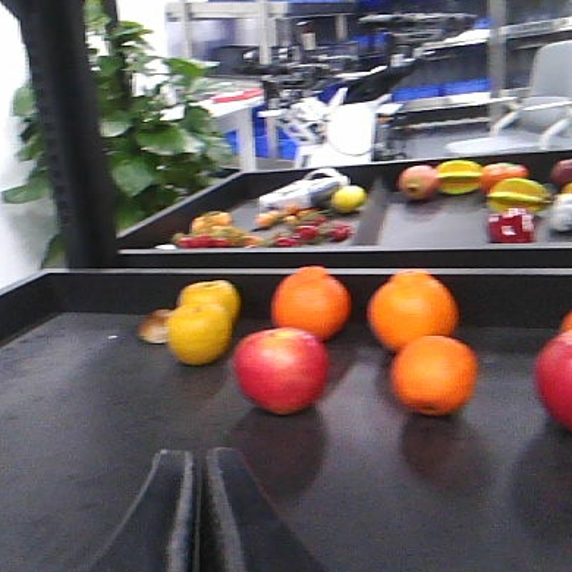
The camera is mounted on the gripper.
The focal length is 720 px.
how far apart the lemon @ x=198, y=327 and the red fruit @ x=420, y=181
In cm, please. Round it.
88 cm.
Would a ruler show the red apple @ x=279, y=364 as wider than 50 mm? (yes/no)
Yes.
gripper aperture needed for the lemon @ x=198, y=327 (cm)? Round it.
8 cm.
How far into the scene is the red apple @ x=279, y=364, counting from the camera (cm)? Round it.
72 cm.
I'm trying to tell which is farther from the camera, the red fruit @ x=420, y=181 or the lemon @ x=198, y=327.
The red fruit.
